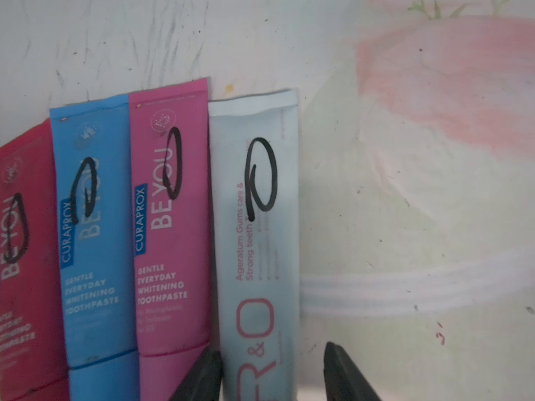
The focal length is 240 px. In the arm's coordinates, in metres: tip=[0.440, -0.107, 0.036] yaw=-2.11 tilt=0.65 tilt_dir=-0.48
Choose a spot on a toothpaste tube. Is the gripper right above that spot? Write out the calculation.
Toothpaste tube: at (167, 111)
Going straight down, the gripper lands at: (276, 326)
Error right in the image ≈ -0.055 m
Error up in the image ≈ 0.099 m
Image right, in the arm's axes = (cos(yaw), sin(yaw)) = (cos(-2.11), sin(-2.11)) = (-0.513, -0.858)
Image up, in the arm's axes = (-sin(yaw), cos(yaw)) = (0.858, -0.513)
Move = error right * image right + error up * image up = -0.055 * (-0.513, -0.858) + 0.099 * (0.858, -0.513) = (0.113, -0.004) m
Goal = tip + move = (0.440, -0.107) + (0.113, -0.004) = (0.553, -0.111) m
Distance to move = sqrt(0.113^2 + (-0.004)^2) = 0.113 m
Lined up (within 0.02 m)? 0.113 >= 0.02, so no
